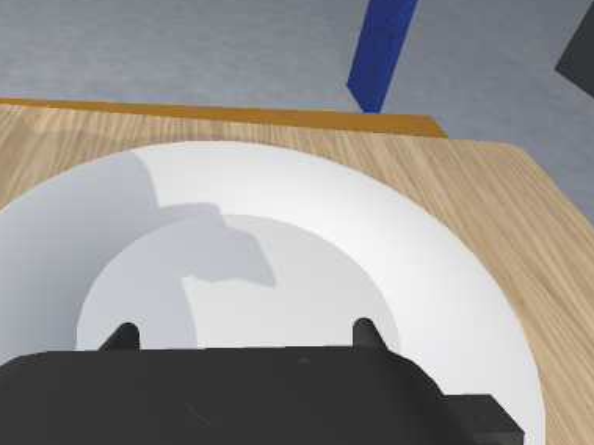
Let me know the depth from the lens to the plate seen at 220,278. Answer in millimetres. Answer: 186 mm
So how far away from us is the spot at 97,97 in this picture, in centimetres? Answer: 160.3 cm
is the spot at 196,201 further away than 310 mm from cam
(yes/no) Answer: No
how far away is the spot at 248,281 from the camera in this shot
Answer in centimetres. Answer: 18.8 cm
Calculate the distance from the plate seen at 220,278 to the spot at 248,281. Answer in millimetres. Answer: 12 mm
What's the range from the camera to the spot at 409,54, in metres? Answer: 2.469 m
